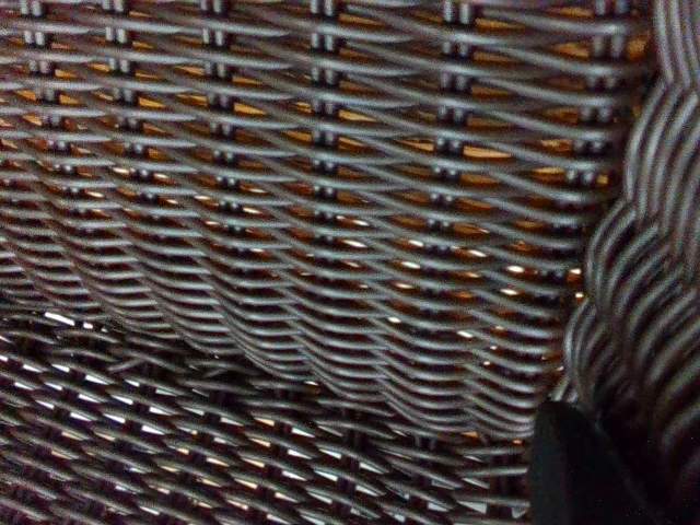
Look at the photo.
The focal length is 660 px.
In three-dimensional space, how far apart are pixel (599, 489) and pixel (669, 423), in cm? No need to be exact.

3 cm

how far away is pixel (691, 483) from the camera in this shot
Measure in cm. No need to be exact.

11 cm

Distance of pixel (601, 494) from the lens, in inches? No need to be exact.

4 in

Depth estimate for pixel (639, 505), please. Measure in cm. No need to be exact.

9 cm

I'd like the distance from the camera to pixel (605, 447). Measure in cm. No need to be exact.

11 cm

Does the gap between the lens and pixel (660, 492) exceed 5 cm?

Yep

